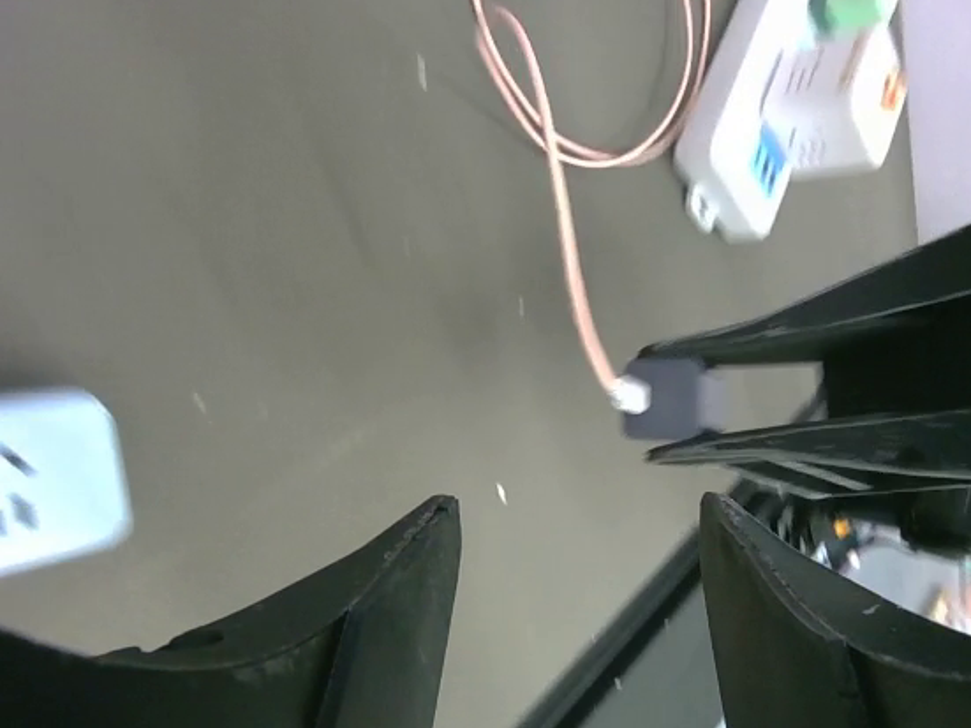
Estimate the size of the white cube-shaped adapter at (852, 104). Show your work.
True size ≈ 7.8 cm
Opposite edges: (775, 126), (905, 89)
Size in pixels = √((905 - 775)² + (126 - 89)²) = 135 px
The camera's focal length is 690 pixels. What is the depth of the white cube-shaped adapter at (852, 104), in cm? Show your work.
Depth = focal length · true size / size in pixels = 690 · 7.8 / 135 = 39.9 cm
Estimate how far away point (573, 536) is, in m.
0.37
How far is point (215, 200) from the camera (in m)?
0.23
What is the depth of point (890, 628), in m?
0.08
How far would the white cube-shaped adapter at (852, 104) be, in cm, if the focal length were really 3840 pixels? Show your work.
Depth = focal length · true size / size in pixels = 3840 · 7.8 / 135 = 221.9 cm
